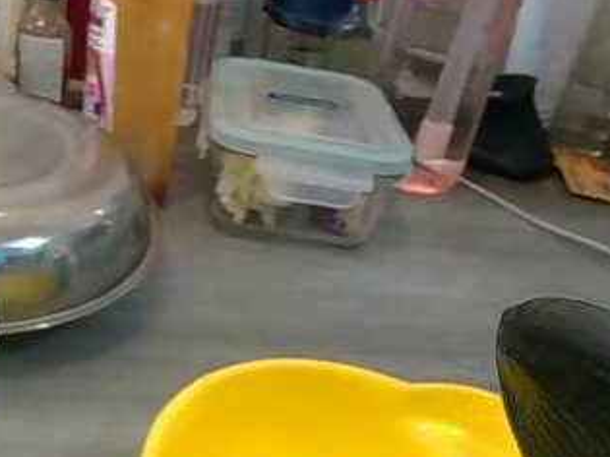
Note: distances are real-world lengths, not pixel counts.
Pixel (473,328) and pixel (99,186) sit about 8 inches from each other.
Relative to the camera, pixel (477,295) sits at a depth of 17 inches.
The camera sees pixel (473,328) at a depth of 15 inches.
